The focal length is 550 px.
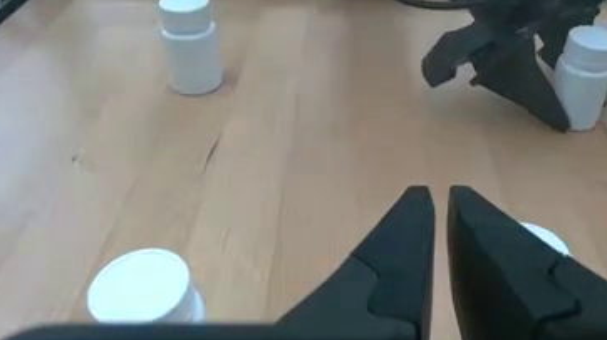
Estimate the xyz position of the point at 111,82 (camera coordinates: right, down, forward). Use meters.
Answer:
(-0.148, -0.070, 0.454)

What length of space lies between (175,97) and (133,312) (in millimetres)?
251

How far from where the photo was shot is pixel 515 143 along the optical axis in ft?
1.231

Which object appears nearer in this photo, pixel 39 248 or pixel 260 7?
pixel 39 248

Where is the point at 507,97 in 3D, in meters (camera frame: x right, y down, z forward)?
(0.153, -0.054, 0.388)

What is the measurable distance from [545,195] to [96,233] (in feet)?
0.893

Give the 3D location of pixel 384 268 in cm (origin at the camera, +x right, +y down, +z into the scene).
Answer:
(1.1, 1.3, 7.1)

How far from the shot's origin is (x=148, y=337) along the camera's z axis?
0.125 ft

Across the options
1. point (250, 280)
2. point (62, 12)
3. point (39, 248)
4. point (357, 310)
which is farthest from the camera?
point (62, 12)

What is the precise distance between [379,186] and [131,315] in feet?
0.600

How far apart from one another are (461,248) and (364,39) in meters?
0.436

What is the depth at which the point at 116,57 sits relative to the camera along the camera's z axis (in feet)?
1.589

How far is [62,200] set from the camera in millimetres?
355

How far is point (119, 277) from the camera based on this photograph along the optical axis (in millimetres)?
222

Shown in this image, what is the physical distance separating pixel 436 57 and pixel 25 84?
31.9 cm

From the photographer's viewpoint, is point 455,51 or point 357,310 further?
point 455,51

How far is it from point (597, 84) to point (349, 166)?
0.187m

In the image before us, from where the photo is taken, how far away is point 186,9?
0.393 meters

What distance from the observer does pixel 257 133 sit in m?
0.397

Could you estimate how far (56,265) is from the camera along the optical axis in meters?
0.318

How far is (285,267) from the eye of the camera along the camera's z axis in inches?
12.07

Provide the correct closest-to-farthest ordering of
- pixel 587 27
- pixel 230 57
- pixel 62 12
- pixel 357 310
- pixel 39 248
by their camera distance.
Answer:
1. pixel 357 310
2. pixel 39 248
3. pixel 587 27
4. pixel 230 57
5. pixel 62 12
